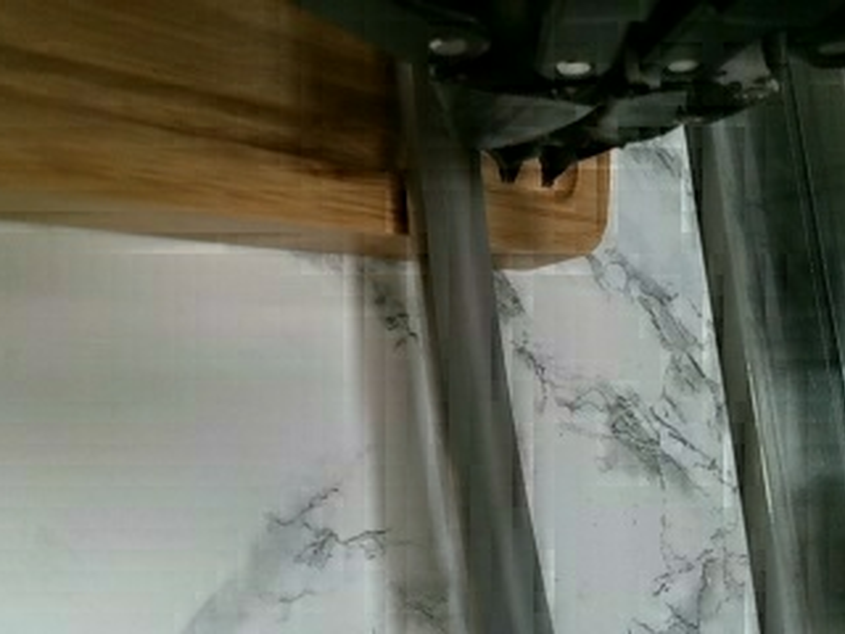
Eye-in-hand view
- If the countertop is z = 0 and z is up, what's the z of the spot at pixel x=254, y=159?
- 1.8 cm
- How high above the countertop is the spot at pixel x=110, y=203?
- 1.6 cm
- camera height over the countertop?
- 15.4 cm
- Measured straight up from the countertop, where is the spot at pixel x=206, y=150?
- 1.8 cm
